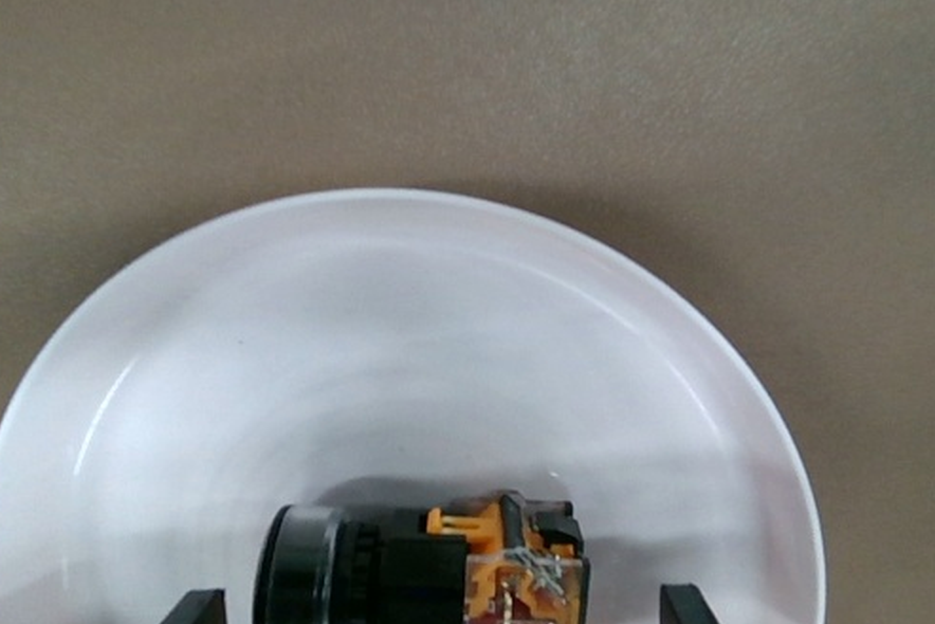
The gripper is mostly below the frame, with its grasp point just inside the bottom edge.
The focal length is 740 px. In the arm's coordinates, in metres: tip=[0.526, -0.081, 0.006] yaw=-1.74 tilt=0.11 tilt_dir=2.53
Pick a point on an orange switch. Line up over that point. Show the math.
Orange switch: pixel (433, 605)
Where the gripper would land: (443, 600)
Offset right in the image ≈ -0.001 m
Offset up in the image ≈ 0.007 m
Image right, in the arm's axes = (cos(yaw), sin(yaw)) = (cos(-1.74), sin(-1.74)) = (-0.168, -0.986)
Image up, in the arm's axes = (-sin(yaw), cos(yaw)) = (0.986, -0.168)
Move = offset right × image right + offset up × image up = -0.001 × (-0.168, -0.986) + 0.007 × (0.986, -0.168) = (0.007, 0.000) m
Target = tip + move = (0.526, -0.081) + (0.007, 0.000) = (0.533, -0.081) m
Distance to move = √(0.007² + 0.000²) = 0.007 m
Lined up before moving (within 0.02 m)? 0.007 < 0.02, so yes
